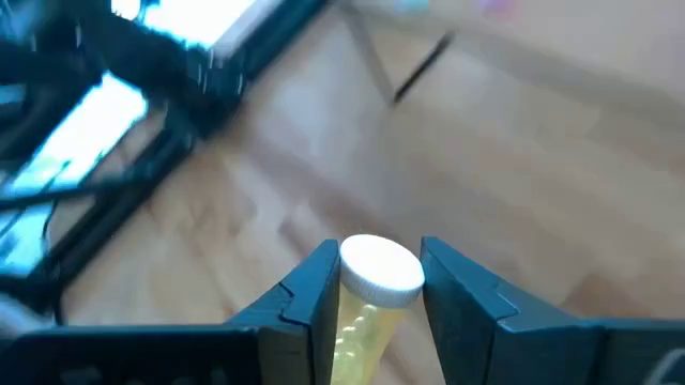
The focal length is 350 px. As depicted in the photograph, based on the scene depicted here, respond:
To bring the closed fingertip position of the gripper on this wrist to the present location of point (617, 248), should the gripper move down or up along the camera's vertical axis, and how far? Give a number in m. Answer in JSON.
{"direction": "down", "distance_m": 0.023}

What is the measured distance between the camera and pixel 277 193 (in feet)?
1.348

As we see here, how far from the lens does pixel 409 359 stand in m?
0.281

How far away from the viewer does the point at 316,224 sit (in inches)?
14.60

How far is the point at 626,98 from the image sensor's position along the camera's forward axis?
29.2 centimetres

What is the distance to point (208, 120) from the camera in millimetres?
498

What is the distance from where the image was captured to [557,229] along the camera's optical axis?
0.275m

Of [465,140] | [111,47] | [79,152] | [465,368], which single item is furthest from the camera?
[79,152]

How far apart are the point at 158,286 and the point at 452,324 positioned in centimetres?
44.8

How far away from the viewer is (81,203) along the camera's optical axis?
0.543m

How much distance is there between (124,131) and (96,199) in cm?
14.5

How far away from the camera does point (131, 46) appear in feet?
1.286

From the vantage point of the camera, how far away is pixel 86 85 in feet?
1.285

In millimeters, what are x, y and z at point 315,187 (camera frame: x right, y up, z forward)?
(-39, 6, 391)

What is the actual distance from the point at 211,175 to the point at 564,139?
1.361 feet

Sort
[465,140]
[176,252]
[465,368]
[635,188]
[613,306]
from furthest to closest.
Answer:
[176,252]
[465,140]
[635,188]
[613,306]
[465,368]

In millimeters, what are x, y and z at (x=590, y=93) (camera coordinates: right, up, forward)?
(215, 89, 306)

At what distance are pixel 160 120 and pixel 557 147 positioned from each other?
57.5cm

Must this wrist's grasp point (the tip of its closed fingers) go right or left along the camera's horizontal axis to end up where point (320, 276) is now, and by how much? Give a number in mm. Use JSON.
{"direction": "left", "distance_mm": 17}

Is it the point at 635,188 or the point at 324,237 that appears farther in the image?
the point at 324,237

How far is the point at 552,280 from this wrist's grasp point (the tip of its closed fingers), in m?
0.216

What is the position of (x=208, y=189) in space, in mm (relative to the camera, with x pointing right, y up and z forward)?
(-190, 4, 464)

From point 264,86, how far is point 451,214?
0.333 m

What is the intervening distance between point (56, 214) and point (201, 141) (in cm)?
31.2

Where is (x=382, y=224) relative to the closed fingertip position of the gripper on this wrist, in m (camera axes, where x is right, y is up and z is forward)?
(0.022, -0.012, 0.230)

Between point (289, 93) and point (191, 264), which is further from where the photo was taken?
point (289, 93)

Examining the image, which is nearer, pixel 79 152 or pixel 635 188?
pixel 635 188
